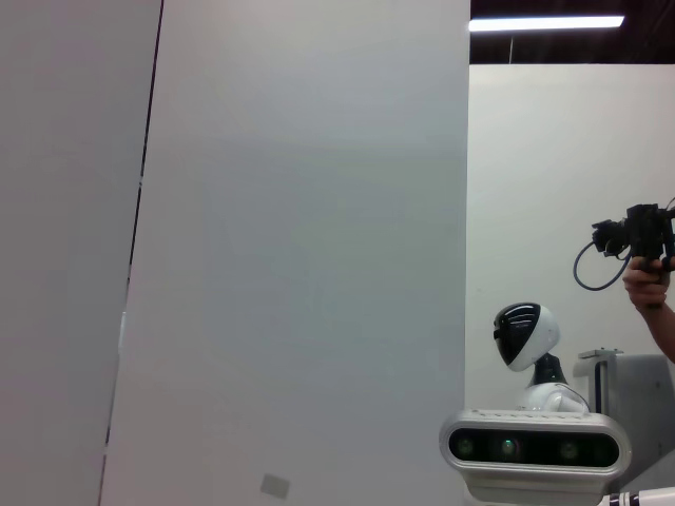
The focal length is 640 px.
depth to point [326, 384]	28.4 in
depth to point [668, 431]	68.7 in
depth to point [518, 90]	122.2 in
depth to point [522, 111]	120.8 in
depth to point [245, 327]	29.3 in
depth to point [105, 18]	27.9 in
